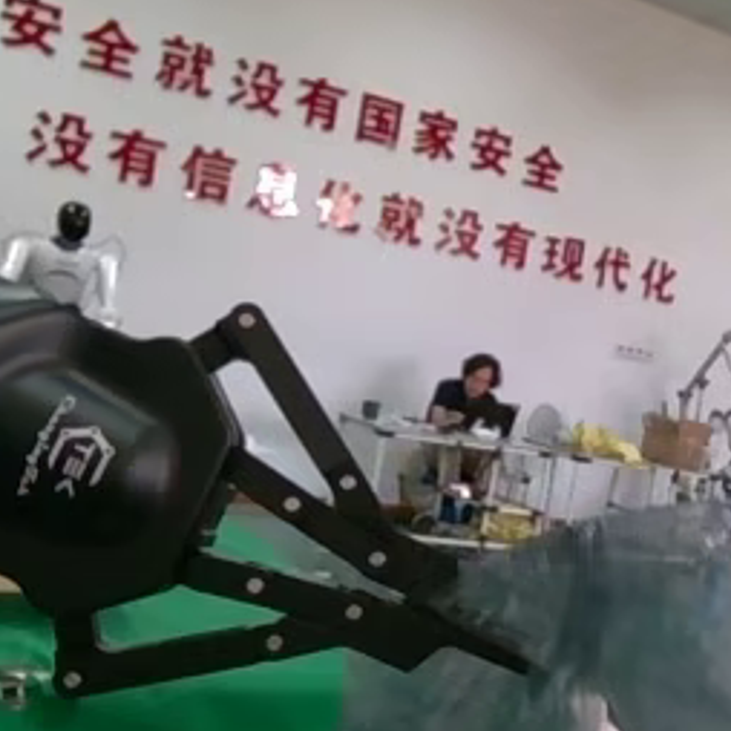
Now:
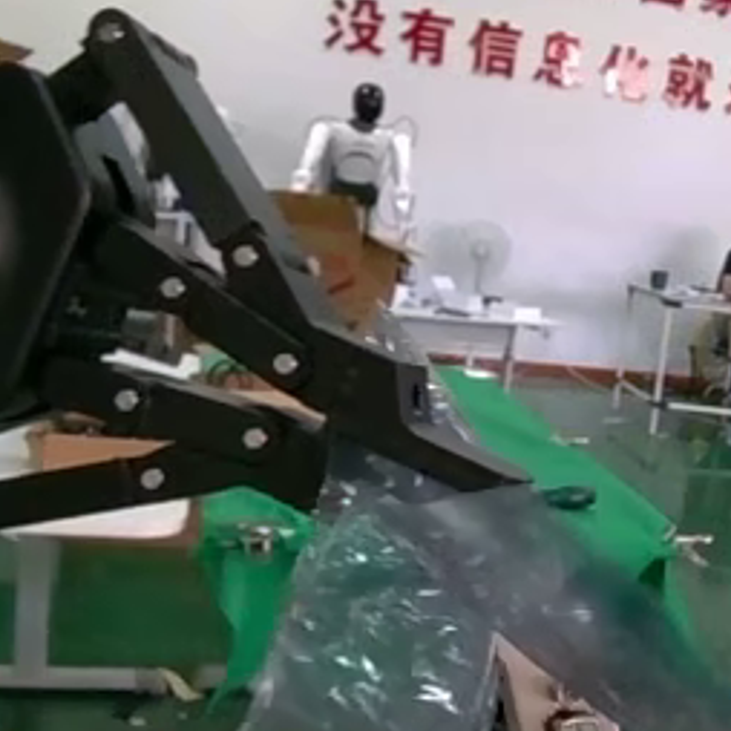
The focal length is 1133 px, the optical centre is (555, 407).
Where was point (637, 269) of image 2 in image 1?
[348, 398]
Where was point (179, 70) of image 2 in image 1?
[279, 340]
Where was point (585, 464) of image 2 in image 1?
hidden
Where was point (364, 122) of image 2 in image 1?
[68, 240]
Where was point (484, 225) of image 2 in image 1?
hidden
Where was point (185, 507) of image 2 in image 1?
out of view
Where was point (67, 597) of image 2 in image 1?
out of view
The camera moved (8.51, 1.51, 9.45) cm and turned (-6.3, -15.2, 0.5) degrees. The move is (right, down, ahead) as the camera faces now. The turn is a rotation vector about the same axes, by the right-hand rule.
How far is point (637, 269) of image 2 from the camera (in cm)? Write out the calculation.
In image 1: (348, 398)
Lens distortion: small
Corrected for the turn = (348, 398) rotated by (6.3, 15.2, -0.5) degrees = (650, 273)
Shift in x = 650 - 637 = 13 px
Pixels from centre = 650 - 555 = 95 px
Depth = (focal length * move right - pixels from centre * move ahead) / shift = (1133 * 8.51 - 95 * 9.45) / 13 = (9641.83 - 897.75) / 13 = 8744.08 / 13 = 672.6 cm
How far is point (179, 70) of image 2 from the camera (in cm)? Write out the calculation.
In image 1: (279, 340)
Lens distortion: small
Corrected for the turn = (279, 340) rotated by (6.3, 15.2, -0.5) degrees = (583, 218)
Shift in x = 583 - 179 = 404 px
Pixels from centre = 583 - 555 = 28 px
Depth = (focal length * move right - pixels from centre * move ahead) / shift = (1133 * 8.51 - 28 * 9.45) / 404 = (9641.83 - 264.6) / 404 = 9377.23 / 404 = 23.2 cm
